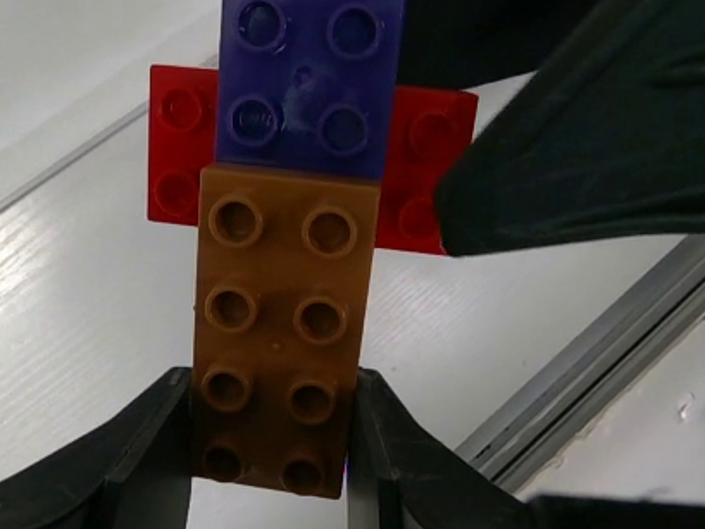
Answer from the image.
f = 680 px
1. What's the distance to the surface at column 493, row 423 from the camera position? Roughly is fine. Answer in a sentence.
As far as I can tell, the surface at column 493, row 423 is 377 millimeters from the camera.
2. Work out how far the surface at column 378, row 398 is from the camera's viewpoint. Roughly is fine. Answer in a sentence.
The surface at column 378, row 398 appears at a camera distance of 121 millimeters.
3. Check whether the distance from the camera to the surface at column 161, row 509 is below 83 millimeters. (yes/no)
No
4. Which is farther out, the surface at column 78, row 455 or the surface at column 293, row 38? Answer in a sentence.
Measured from the camera, the farther of the surface at column 78, row 455 and the surface at column 293, row 38 is the surface at column 293, row 38.
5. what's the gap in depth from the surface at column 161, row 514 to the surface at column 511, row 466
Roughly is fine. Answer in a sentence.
Taking the surface at column 161, row 514 as the reference, the surface at column 511, row 466 is farther away by 283 millimeters.
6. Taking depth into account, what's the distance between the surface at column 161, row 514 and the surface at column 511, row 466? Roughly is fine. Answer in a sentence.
The distance from the surface at column 161, row 514 to the surface at column 511, row 466 is 317 millimeters.
